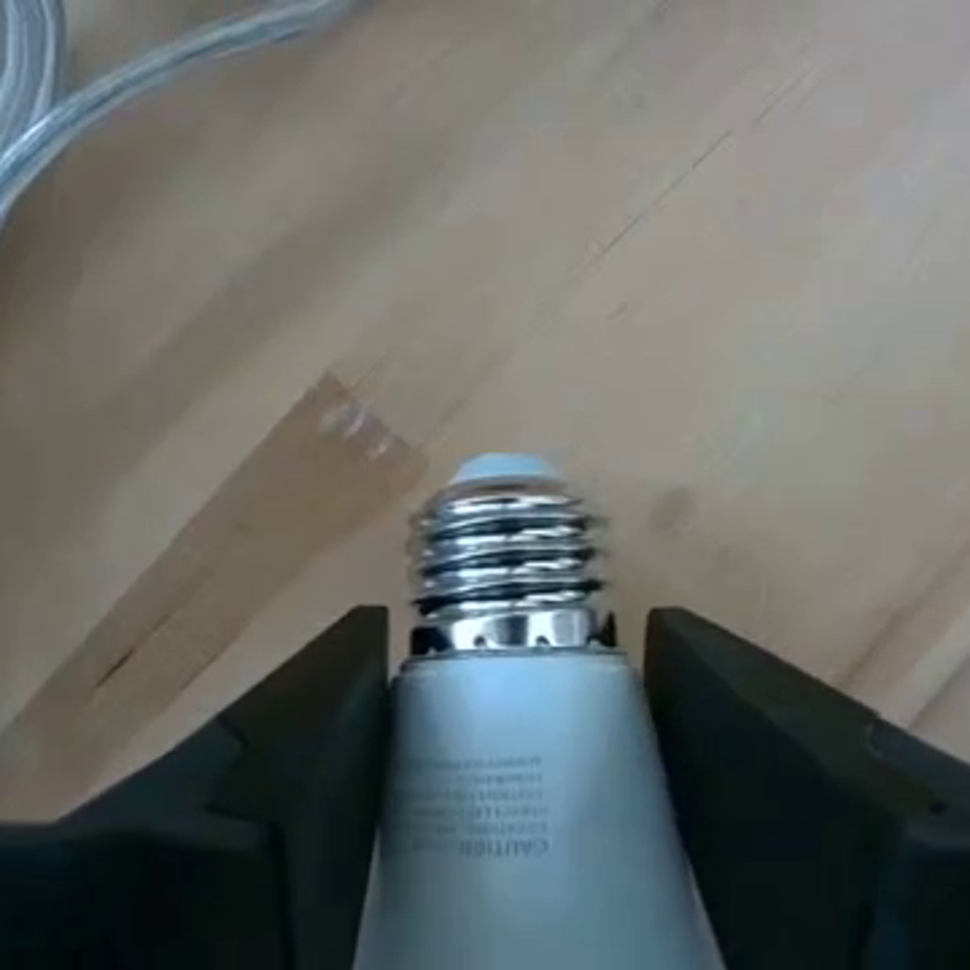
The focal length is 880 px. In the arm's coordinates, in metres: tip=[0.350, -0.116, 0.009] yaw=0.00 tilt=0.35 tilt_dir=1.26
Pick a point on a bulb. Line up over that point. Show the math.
Bulb: pixel (532, 877)
Spot straight below the gripper: (522, 644)
Error right in the picture ≈ -0.005 m
Error up in the picture ≈ -0.016 m
Picture right, in the arm's axes = (cos(yaw), sin(yaw)) = (cos(0.00), sin(0.00)) = (1.000, 0.000)
Picture up, in the arm's axes = (-sin(yaw), cos(yaw)) = (0.000, 1.000)
Move = error right × picture right + error up × picture up = -0.005 × (1.000, 0.000) + (-0.016) × (0.000, 1.000) = (-0.005, -0.016) m
Goal = tip + move = (0.350, -0.116) + (-0.005, -0.016) = (0.345, -0.132) m
Length of the move = √((-0.005)² + (-0.016)²) = 0.017 m
Lined up to begin with (within 0.02 m)? 0.017 < 0.02, so yes
